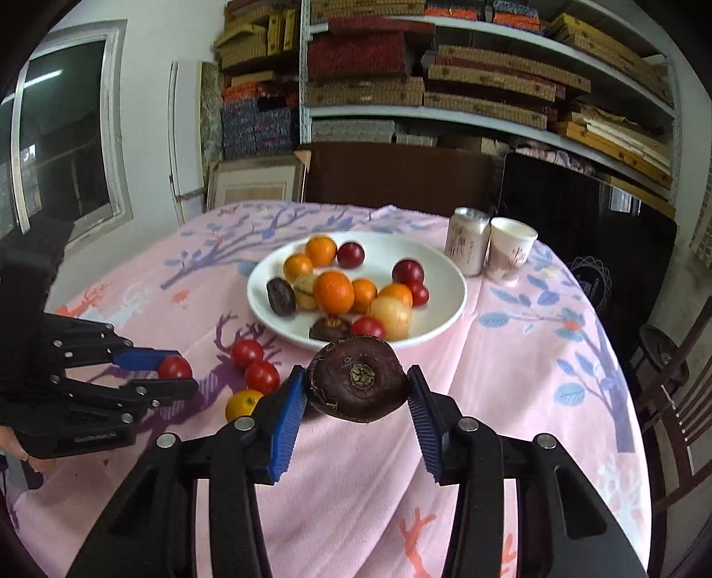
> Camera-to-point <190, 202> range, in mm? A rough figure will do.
1313 mm.
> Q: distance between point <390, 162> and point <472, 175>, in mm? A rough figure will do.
354 mm.
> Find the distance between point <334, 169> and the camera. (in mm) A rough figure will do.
1157 mm.
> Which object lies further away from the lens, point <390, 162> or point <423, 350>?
Point <390, 162>.
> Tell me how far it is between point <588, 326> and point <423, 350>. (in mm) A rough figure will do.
237 mm.
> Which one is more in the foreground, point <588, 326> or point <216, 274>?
Point <588, 326>.
